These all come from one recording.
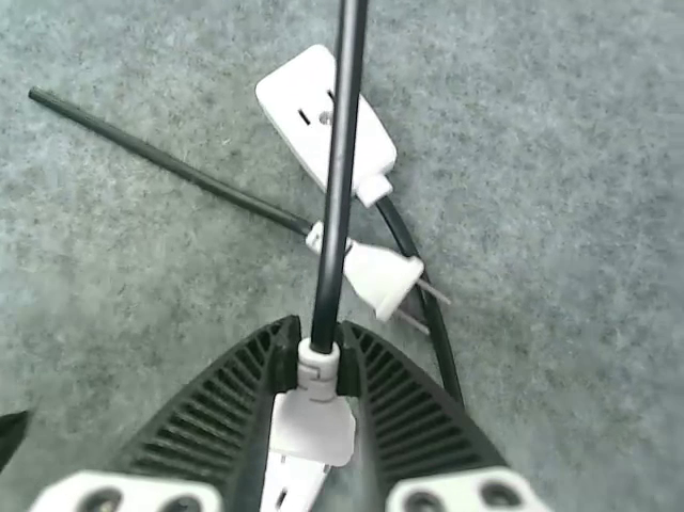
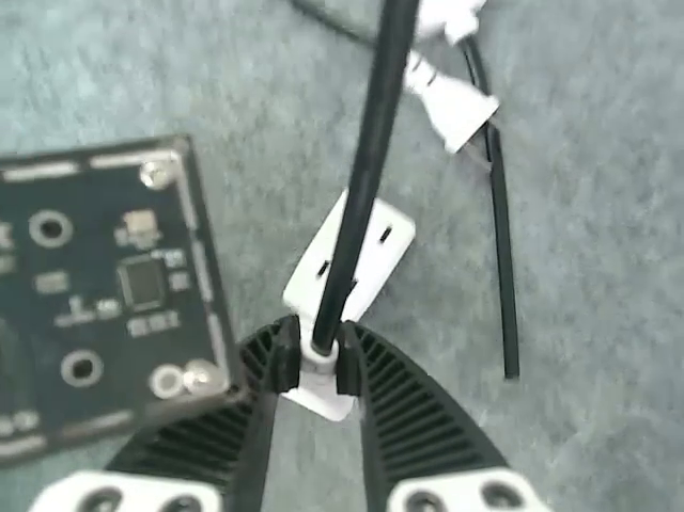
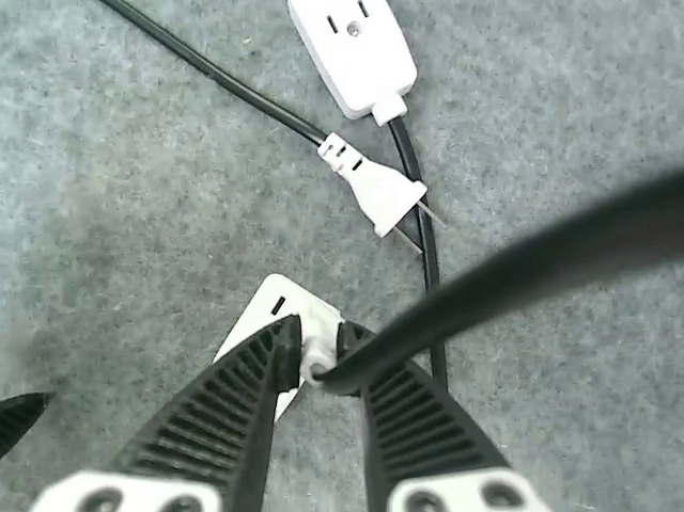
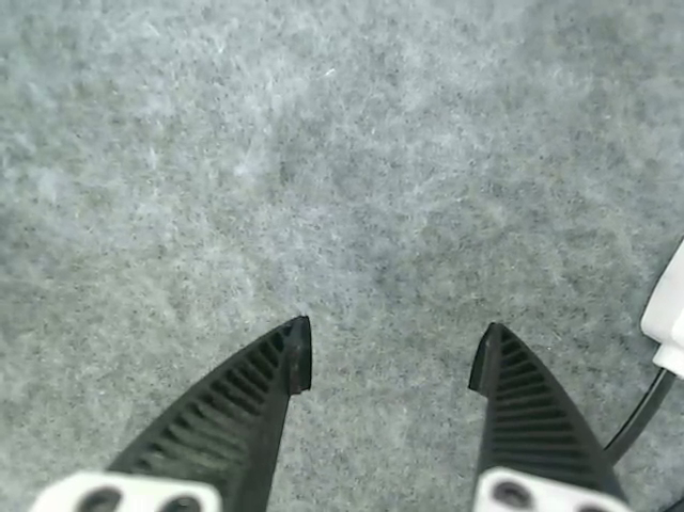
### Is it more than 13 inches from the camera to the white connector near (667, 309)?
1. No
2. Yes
1.

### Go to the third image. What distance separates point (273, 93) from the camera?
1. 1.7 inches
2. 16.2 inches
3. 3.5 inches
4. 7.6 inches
4.

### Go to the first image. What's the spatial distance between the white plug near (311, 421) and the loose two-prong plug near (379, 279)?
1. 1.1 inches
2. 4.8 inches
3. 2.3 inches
3.

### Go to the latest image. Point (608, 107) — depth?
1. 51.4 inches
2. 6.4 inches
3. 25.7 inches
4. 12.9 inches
2.

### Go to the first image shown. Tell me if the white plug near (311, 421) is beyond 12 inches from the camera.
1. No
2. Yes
1.

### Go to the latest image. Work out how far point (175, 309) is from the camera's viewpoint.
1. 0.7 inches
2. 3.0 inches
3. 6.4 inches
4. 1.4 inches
3.

